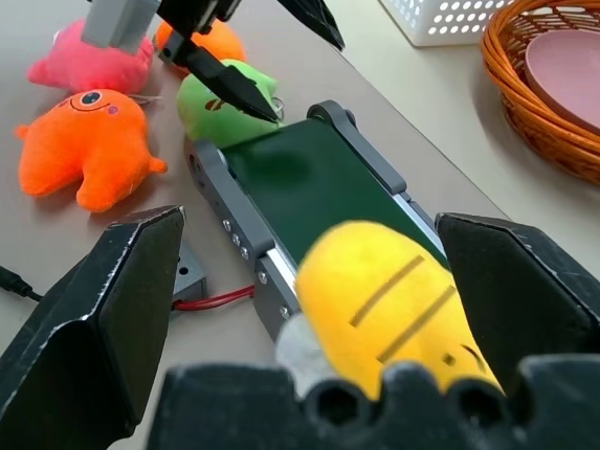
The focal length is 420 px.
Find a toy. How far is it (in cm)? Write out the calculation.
Position in the image: (91, 138)
Edges: (24, 191), (145, 119)
Size in pixels = √((145 − 24)² + (191 − 119)²) = 141 px
Real size ≈ 9.5 cm
Depth = focal length × real size ÷ size in pixels = 420 × 9.5 ÷ 141 = 28.3 cm
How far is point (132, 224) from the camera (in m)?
0.076
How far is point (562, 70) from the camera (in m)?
0.419
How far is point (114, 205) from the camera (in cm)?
29.8
